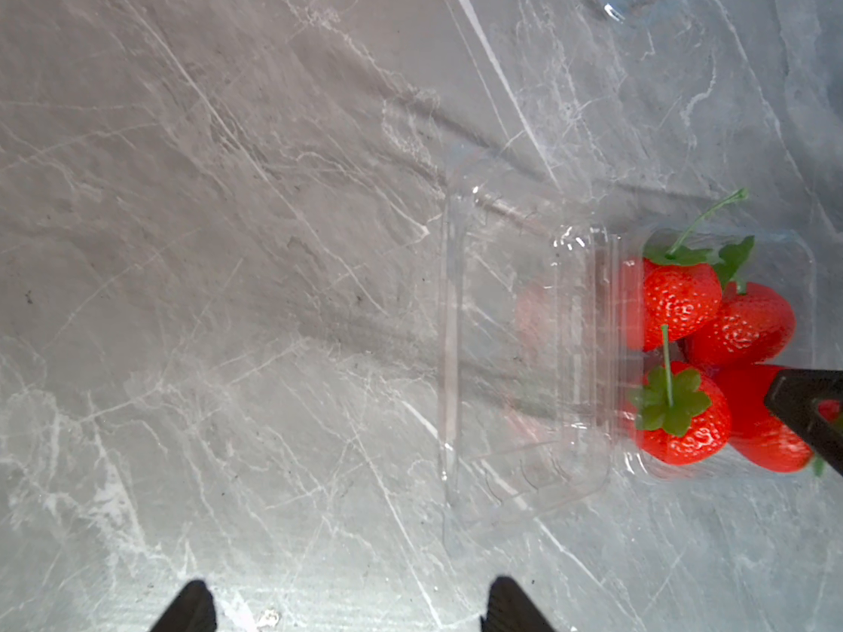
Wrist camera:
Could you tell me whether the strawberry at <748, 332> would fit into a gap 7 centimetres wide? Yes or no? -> yes
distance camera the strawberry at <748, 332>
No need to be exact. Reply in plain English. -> The distance between the lens and the strawberry at <748, 332> is 21 centimetres.
